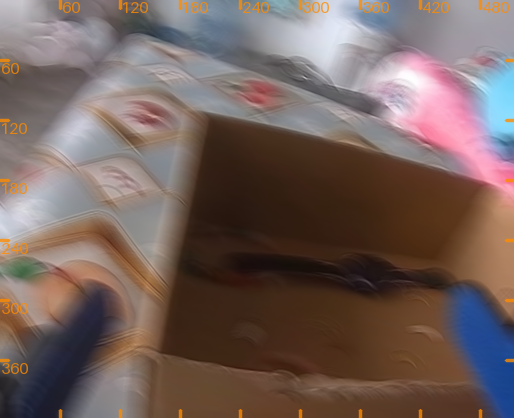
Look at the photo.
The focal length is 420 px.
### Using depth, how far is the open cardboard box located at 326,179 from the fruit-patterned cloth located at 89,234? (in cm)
about 21.4 centimeters

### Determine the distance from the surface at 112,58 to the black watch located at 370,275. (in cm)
about 167.4 centimeters

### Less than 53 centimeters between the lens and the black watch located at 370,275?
yes

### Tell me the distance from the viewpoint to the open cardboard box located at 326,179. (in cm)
about 36.6 centimeters

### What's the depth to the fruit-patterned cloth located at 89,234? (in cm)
about 34.1 centimeters

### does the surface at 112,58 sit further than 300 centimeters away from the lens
no

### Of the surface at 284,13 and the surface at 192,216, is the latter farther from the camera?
no

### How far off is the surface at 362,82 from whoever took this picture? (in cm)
about 214.2 centimeters

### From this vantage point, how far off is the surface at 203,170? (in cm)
about 35.8 centimeters

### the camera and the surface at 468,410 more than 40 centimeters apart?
no

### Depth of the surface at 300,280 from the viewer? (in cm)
about 36.8 centimeters

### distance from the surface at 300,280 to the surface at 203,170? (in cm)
about 12.9 centimeters

